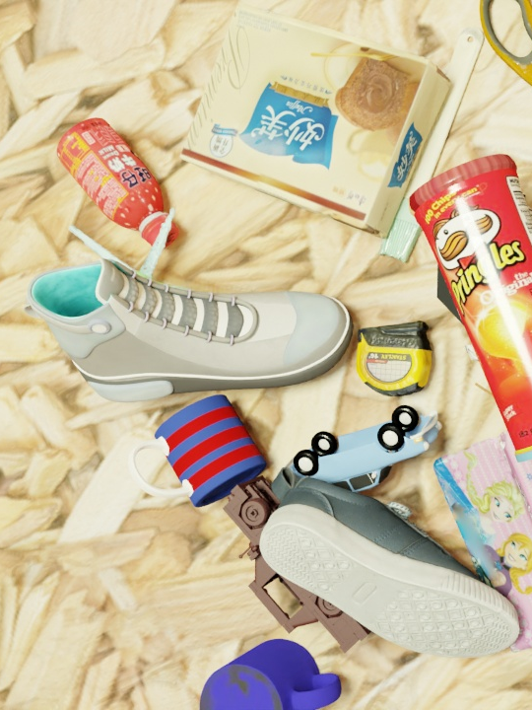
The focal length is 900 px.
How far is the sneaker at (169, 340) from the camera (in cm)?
77.0
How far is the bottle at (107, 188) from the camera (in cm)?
87.4
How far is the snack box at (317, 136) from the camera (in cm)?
81.2
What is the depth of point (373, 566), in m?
0.715
